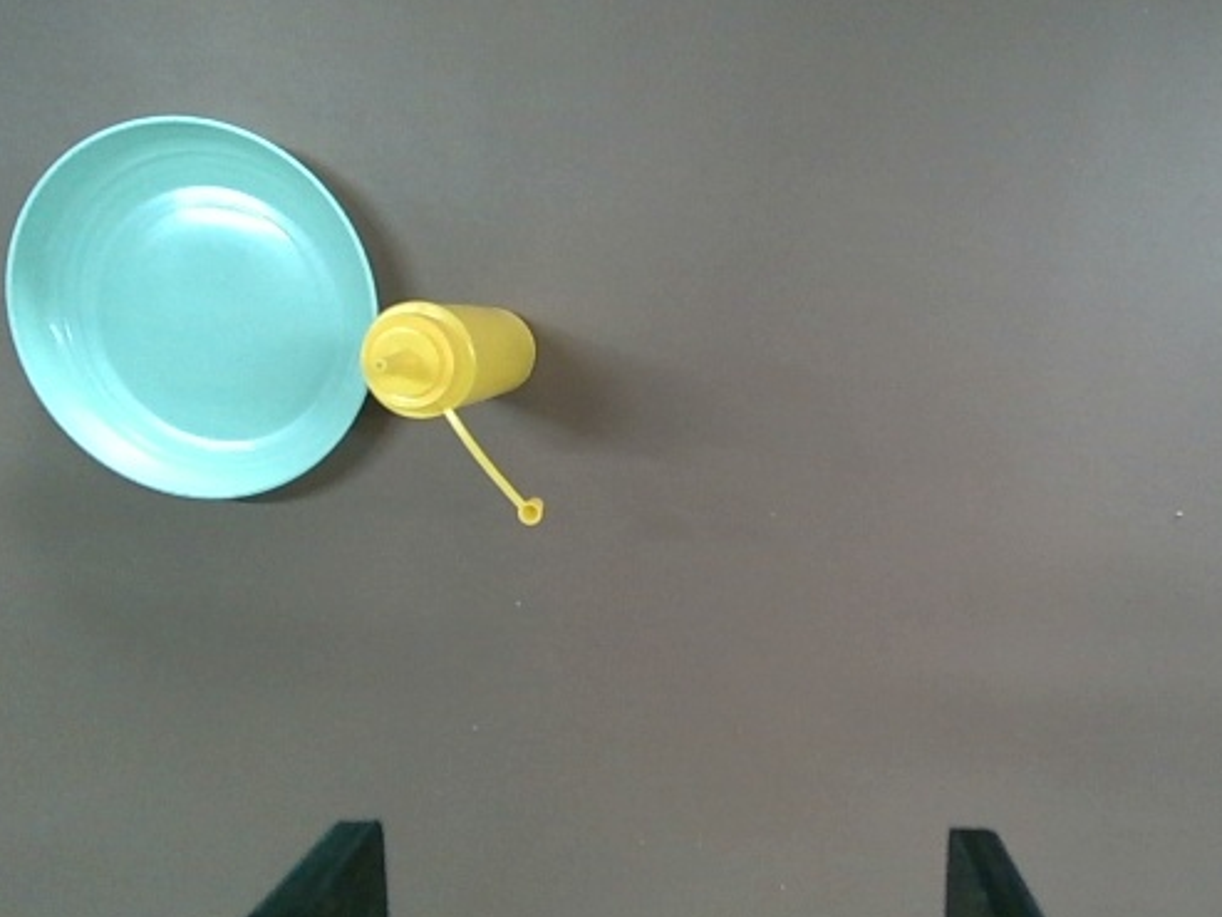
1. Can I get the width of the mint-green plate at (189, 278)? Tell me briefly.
Roughly 7.6 inches.
